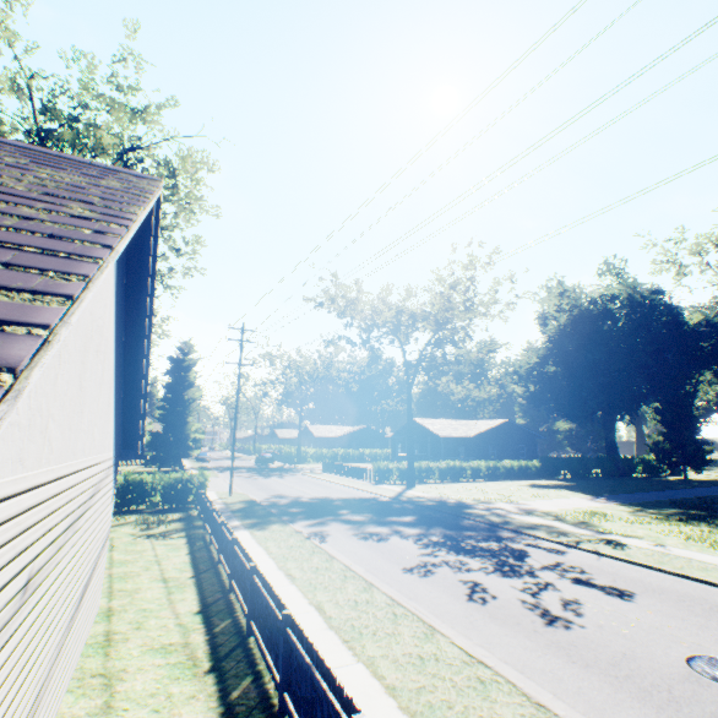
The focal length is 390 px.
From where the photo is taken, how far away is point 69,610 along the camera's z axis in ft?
17.9

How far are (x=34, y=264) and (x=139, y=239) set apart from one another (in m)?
5.16

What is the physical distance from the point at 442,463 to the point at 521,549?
1012 inches

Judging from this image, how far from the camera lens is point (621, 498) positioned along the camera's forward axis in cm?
2924

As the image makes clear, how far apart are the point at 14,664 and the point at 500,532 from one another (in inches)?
689

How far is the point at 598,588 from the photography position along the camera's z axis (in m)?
10.9

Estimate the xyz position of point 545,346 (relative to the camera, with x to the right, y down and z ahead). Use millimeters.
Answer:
(20620, -1449, 43970)

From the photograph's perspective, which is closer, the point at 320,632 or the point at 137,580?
the point at 320,632

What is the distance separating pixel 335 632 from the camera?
7873mm

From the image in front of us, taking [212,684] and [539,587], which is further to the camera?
[539,587]

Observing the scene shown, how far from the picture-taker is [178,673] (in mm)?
6559

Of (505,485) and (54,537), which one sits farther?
(505,485)

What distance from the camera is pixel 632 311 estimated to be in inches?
1815

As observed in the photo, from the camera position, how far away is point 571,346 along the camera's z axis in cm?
4688

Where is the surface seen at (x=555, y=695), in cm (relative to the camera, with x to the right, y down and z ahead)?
(304, 521, 632)

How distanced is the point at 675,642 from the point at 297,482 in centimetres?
3105

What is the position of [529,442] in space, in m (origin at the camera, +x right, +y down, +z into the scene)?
(22.20, 10.90, 52.06)

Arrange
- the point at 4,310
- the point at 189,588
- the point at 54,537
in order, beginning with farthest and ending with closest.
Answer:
the point at 189,588 > the point at 54,537 > the point at 4,310

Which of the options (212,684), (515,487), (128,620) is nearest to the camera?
(212,684)

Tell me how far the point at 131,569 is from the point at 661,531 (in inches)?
846

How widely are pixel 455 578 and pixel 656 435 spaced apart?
4985cm

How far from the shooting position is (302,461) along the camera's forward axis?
6557 centimetres

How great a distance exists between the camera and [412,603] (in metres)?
9.67
